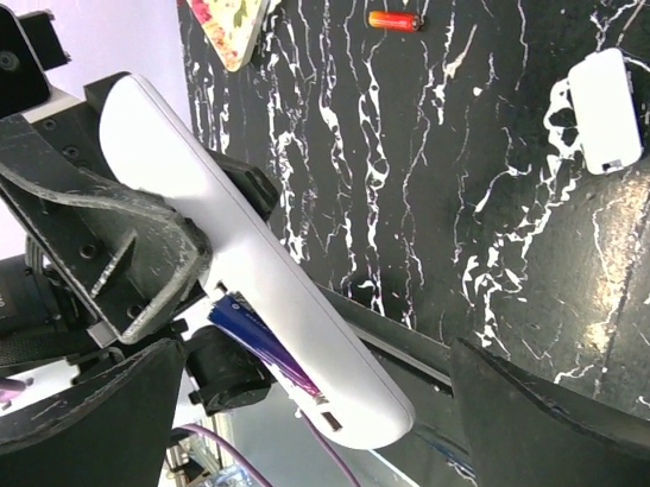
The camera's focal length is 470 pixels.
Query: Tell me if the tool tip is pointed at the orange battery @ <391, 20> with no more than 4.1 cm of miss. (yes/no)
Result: no
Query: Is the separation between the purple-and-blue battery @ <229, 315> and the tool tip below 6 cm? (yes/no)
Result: yes
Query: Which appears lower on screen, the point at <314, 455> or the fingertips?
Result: the point at <314, 455>
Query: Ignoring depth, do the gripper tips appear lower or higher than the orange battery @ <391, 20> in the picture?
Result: lower
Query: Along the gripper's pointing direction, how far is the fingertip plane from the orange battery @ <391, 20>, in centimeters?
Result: 27.8 cm
